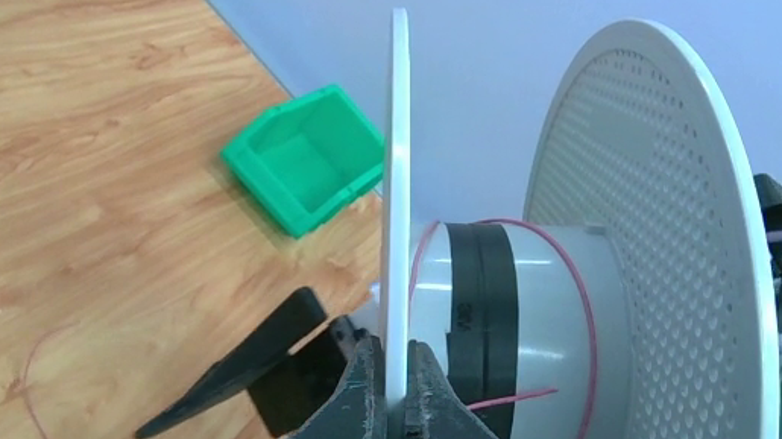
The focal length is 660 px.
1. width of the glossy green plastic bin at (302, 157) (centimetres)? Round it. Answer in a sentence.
It's about 13 centimeters across.
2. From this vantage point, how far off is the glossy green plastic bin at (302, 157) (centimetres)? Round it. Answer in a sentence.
I'd estimate 80 centimeters.
